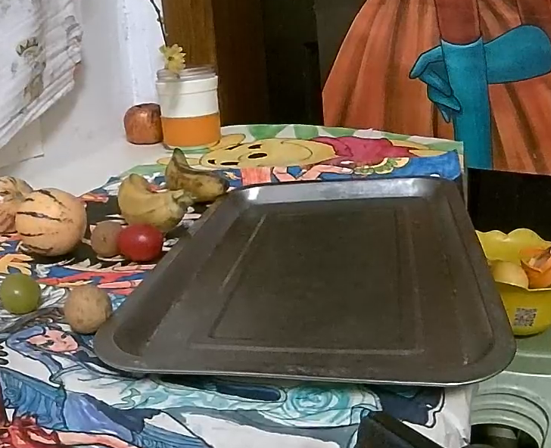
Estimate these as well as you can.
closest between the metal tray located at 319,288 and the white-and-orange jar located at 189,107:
the metal tray
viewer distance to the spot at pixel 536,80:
86.4 centimeters
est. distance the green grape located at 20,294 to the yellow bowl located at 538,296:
64.6 centimeters
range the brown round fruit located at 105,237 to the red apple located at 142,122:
41.7 centimeters
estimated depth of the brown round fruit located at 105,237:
39.4 centimeters
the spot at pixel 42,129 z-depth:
66.5 centimeters
